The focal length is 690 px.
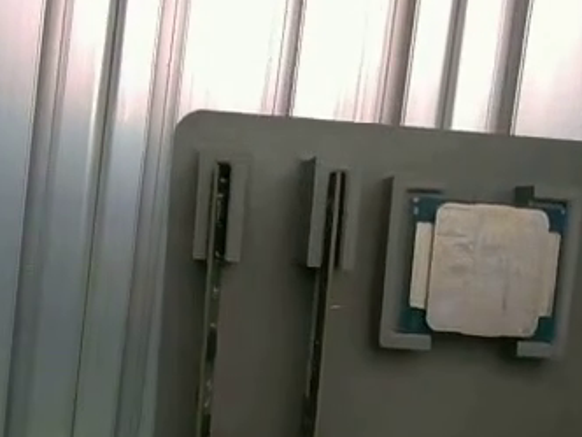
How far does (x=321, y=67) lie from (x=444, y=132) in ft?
0.158

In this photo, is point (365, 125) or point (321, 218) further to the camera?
point (365, 125)

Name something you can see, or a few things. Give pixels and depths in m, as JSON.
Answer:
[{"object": "ram", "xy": [318, 316], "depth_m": 0.229}, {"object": "processor chip", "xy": [493, 269], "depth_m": 0.236}]

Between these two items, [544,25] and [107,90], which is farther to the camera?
[544,25]

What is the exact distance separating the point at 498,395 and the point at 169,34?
6.79 inches

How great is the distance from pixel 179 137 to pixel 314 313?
2.97 inches

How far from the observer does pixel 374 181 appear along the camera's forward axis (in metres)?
0.244

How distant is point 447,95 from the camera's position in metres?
0.256

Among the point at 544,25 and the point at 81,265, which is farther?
the point at 544,25

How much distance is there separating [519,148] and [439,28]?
0.051 metres

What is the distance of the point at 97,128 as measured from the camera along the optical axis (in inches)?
9.38

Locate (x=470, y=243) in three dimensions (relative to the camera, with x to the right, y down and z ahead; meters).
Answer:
(0.059, 0.008, 0.235)

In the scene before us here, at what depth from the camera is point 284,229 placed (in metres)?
0.240

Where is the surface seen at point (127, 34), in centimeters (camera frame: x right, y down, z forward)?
(-5.7, -6.4, 24.0)

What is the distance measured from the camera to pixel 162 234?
241mm

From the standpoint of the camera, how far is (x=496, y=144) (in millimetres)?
252

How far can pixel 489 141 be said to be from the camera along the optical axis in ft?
0.826

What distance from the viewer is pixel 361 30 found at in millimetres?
252
